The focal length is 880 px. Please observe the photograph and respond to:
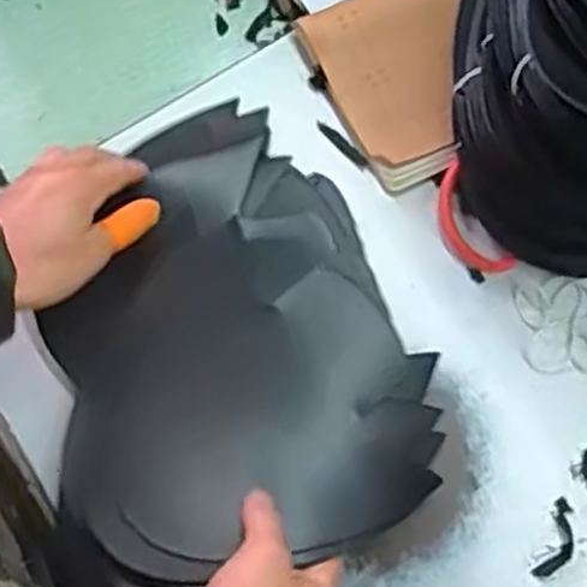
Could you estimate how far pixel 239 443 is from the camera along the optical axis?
504 millimetres

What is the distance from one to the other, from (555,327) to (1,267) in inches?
13.47

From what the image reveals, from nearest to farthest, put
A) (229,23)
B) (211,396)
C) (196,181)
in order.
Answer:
(211,396) < (196,181) < (229,23)

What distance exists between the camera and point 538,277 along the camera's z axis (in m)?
0.576

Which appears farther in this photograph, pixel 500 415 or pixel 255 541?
pixel 500 415

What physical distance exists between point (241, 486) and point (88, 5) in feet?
1.212

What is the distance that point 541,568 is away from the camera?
536 mm

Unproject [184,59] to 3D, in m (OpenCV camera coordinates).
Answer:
(-0.078, -0.168, 0.619)

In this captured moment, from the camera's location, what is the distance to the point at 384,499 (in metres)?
0.486

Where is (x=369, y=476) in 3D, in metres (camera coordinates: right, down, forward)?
(0.042, 0.099, 0.487)

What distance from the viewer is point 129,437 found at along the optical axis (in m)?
0.516

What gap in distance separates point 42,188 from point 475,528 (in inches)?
12.74

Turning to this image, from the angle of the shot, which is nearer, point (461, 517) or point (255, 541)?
point (255, 541)

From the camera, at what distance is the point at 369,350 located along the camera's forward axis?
0.516 metres

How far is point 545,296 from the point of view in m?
0.573

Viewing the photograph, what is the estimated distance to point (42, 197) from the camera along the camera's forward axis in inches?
18.83

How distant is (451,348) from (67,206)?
0.838 feet

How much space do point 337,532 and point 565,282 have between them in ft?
0.737

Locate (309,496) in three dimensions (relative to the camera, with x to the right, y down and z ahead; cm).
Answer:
(0.9, 10.9, 48.7)

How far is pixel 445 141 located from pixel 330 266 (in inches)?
5.03

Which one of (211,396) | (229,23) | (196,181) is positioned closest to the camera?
(211,396)

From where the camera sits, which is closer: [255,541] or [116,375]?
[255,541]

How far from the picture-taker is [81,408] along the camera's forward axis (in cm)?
52.5
